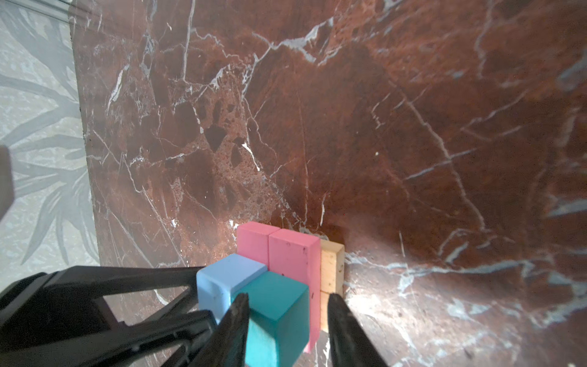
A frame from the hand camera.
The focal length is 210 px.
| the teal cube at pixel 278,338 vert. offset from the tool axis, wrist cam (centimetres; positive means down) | 0.9 |
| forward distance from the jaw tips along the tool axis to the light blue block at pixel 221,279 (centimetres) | 1.9 |
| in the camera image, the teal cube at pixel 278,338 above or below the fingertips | below |
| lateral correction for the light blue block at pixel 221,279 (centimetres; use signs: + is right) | -3.5 |
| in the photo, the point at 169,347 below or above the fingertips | below |
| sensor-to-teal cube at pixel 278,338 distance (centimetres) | 9.0 |
